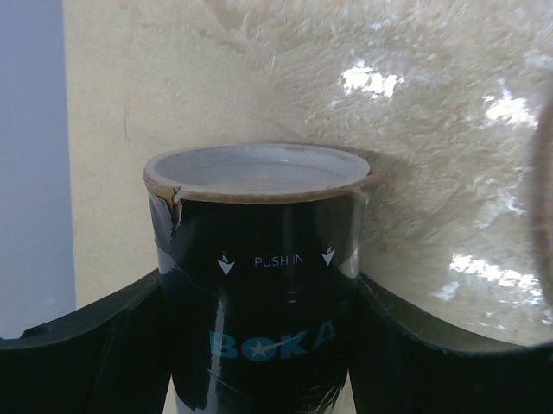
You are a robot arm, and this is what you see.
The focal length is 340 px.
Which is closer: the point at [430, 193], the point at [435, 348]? The point at [435, 348]
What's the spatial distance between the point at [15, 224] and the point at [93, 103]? 0.095 metres
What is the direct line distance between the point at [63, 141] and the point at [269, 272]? 0.183 metres
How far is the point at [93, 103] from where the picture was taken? 0.183 metres
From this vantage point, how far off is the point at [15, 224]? 0.207 metres
